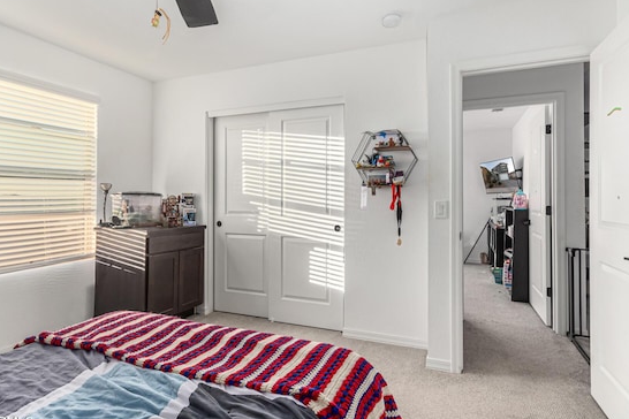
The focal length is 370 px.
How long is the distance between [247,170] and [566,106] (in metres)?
2.97

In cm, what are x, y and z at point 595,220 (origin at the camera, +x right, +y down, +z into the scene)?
(159, 6, 205)

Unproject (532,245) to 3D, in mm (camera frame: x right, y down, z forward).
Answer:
(2355, 387, 3928)

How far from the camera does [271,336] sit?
1622 mm

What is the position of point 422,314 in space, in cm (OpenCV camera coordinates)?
(85, 83, 290)

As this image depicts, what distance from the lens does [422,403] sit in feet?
7.06

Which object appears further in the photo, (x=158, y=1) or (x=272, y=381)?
(x=158, y=1)

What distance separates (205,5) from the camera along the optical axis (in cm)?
164

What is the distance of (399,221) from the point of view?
9.60 ft

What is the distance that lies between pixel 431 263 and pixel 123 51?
3.04 metres

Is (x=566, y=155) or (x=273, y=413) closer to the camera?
(x=273, y=413)

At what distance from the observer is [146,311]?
10.1 feet

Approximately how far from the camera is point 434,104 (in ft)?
8.27

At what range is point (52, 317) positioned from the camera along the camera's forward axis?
3.06 m

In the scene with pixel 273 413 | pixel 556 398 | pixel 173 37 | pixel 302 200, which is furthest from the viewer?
pixel 302 200

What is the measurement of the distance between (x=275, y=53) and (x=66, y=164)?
2.03 metres

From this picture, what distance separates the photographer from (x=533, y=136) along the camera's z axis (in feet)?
12.9

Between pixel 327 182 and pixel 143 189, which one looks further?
pixel 143 189

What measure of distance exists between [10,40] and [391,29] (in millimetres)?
2823

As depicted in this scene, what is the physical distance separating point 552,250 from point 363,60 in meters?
2.38

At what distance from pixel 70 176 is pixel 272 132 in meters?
1.78

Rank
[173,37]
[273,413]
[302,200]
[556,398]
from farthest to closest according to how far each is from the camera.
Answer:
[302,200]
[173,37]
[556,398]
[273,413]

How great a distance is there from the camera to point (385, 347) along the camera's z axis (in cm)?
296
